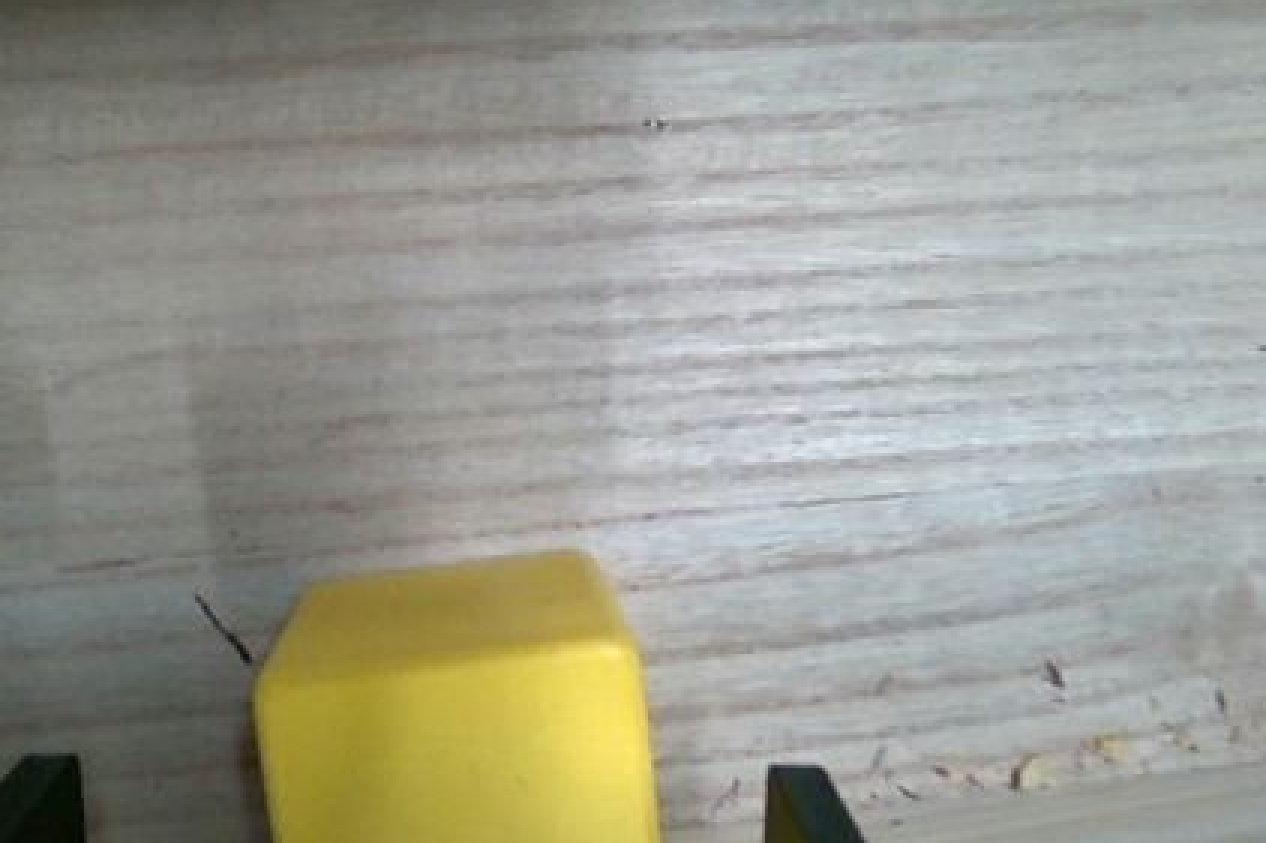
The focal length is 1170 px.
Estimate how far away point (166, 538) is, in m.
0.19
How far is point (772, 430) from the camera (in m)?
0.19
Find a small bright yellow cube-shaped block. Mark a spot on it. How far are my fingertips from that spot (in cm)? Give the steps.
Where the fingertips would meet: at (435, 793), depth: about 16.4 cm
Small bright yellow cube-shaped block: at (454, 727), depth: about 14.6 cm
Ahead = object depth - fingertip depth = 14.6 - 16.4 = -1.8 cm
Right of the fingertips: about 0.4 cm
Down from the fingertips: about -1.5 cm
Distance = sqrt(ahead^2 + right^2 + down^2) = sqrt((-1.8)^2 + 0.4^2 + (-1.5)^2) = 2.4 cm
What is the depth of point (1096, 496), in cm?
19.8
